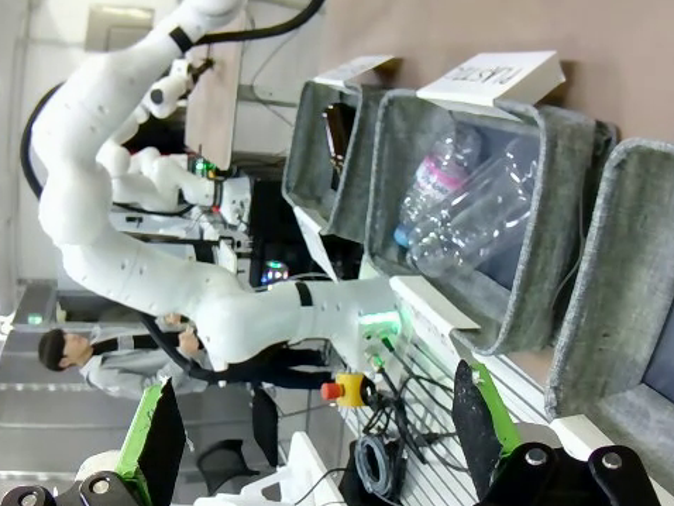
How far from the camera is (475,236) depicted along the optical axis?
0.59 meters

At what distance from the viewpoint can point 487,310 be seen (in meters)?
0.54

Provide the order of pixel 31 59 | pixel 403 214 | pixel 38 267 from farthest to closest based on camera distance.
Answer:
pixel 38 267, pixel 31 59, pixel 403 214

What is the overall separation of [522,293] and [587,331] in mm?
66

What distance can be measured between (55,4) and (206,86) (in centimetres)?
380.9

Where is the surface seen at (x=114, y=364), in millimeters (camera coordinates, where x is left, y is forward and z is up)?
(1004, 2148, -506)

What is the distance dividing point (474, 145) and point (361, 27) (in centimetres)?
40.9

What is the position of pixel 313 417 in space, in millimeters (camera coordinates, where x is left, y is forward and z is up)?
(133, 3032, -1006)

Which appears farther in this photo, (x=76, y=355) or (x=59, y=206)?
(x=76, y=355)

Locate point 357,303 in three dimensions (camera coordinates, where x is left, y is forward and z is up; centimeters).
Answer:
(-4.0, 98.5, -9.7)

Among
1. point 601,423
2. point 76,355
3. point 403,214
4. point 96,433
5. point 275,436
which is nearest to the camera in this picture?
point 601,423

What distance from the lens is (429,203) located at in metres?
0.64

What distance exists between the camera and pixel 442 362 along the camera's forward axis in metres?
0.84

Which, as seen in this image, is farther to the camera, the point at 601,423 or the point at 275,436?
the point at 275,436

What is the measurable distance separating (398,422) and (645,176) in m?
0.76

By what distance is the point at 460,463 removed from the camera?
2.638ft

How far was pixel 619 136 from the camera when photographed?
1.337ft

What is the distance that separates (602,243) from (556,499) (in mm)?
289

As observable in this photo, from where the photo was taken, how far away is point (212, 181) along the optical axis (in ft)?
6.87

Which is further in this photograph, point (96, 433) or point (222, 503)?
point (96, 433)

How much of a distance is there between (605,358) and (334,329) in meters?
0.64

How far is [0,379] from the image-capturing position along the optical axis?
3.83 m

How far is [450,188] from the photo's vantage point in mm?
601
